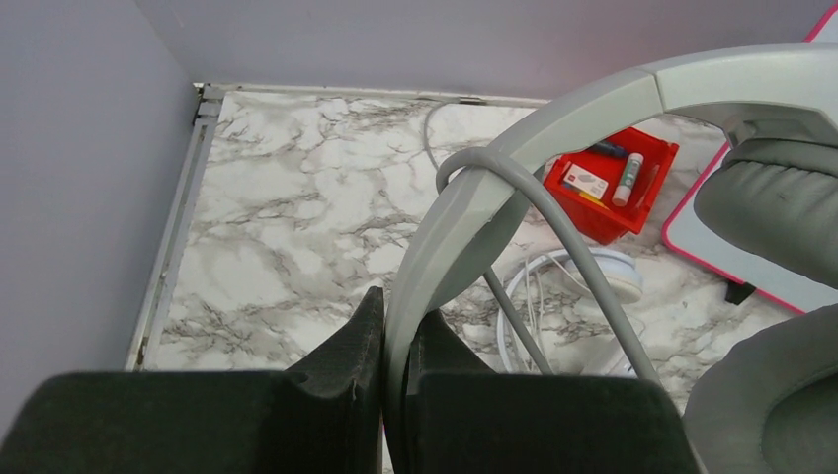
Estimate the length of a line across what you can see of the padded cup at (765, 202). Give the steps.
Physical span ≈ 2.8 cm
Endpoints: (765, 138), (765, 258)
Span in pixels = 258 - 138 = 120 px
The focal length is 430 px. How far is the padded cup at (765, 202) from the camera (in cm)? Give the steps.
Depth = focal length · physical span / span in pixels = 430 · 2.8 / 120 = 10.0 cm
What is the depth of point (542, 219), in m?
0.575
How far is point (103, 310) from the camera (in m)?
0.495
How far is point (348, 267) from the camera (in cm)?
54.6
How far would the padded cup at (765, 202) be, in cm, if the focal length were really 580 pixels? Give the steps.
Depth = focal length · physical span / span in pixels = 580 · 2.8 / 120 = 13.5 cm
